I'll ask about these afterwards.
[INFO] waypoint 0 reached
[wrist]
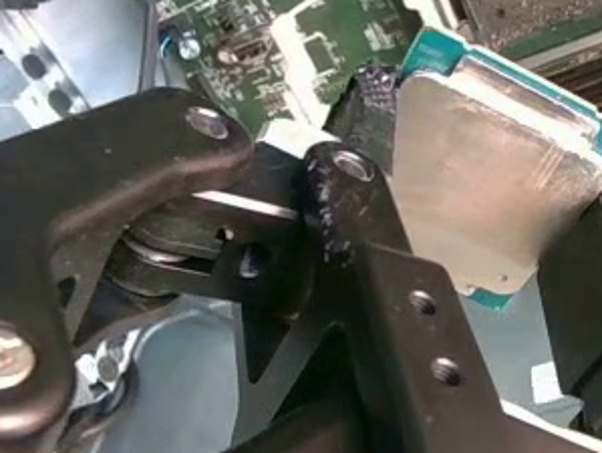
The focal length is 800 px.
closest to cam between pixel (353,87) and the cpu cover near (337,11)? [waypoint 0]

Pixel (353,87) is in front.

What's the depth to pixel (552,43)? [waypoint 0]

That's 29.5 centimetres.

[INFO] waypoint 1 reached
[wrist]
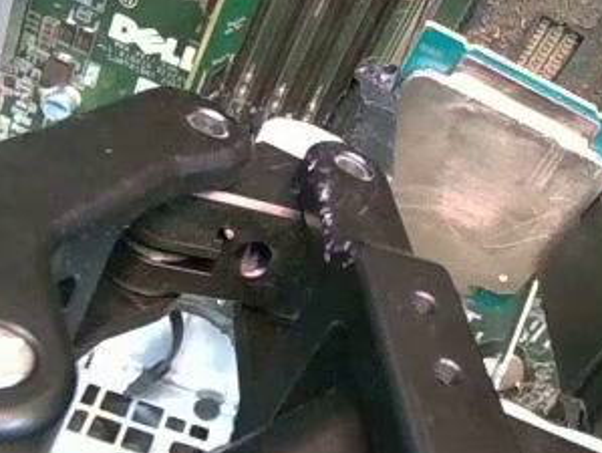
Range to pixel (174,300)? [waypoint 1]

About 10.4 centimetres from the camera.

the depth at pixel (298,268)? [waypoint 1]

The camera is 10.8 centimetres from pixel (298,268).

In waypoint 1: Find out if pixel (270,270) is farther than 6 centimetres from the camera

Yes

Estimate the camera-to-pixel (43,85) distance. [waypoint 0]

It's 35.2 centimetres away.

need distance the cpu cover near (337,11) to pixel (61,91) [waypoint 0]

Best guess: 12.8 centimetres.

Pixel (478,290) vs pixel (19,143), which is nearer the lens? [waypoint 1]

Pixel (19,143).

